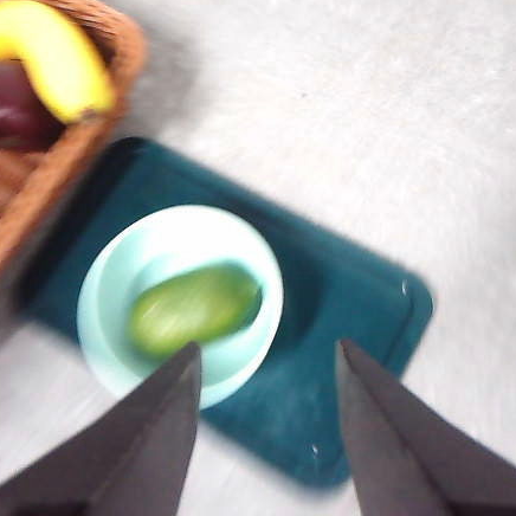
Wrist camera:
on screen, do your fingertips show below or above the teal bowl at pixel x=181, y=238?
Below
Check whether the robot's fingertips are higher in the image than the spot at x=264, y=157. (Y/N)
N
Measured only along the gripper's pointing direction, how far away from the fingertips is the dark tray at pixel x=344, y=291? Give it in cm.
Around 22.2 cm
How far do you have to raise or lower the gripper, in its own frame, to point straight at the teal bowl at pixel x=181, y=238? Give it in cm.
Down: 5.9 cm
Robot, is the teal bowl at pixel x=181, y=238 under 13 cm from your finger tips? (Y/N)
N
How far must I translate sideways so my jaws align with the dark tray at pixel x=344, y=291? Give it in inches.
Right: 2.1 in
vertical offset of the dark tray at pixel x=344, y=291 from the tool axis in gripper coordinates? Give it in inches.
Down: 3.9 in
